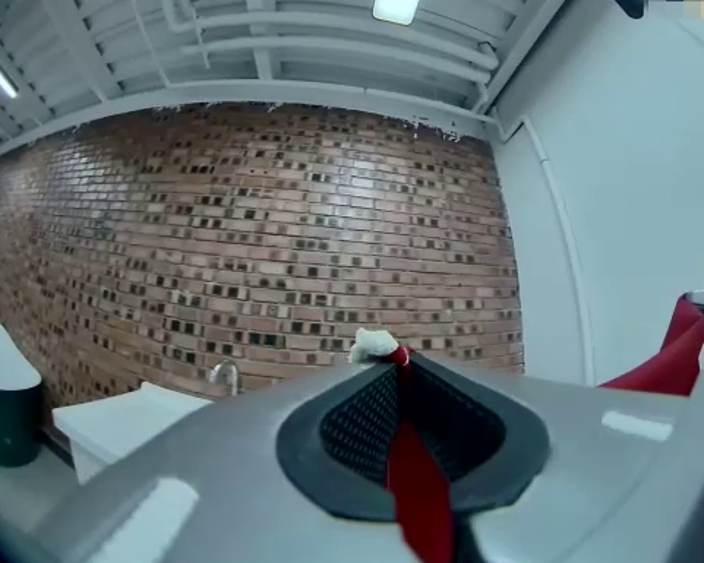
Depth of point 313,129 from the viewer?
110.8 centimetres.

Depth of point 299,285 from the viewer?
95.8 centimetres.

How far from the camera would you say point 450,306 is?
98.1 centimetres.

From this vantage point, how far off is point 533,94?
72.7 centimetres.

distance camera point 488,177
113.9 centimetres.

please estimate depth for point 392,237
102.2 centimetres.

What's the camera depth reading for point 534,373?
86.2 centimetres.

